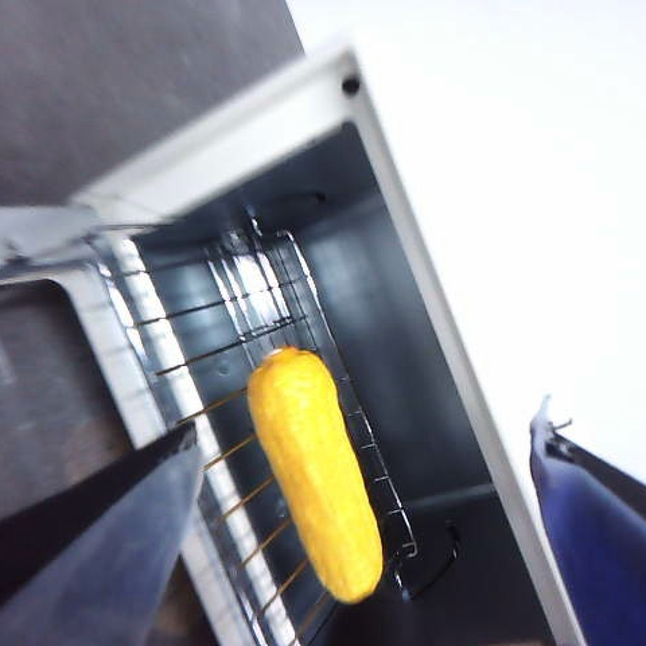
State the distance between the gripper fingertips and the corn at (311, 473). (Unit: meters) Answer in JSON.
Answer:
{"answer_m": 0.168}
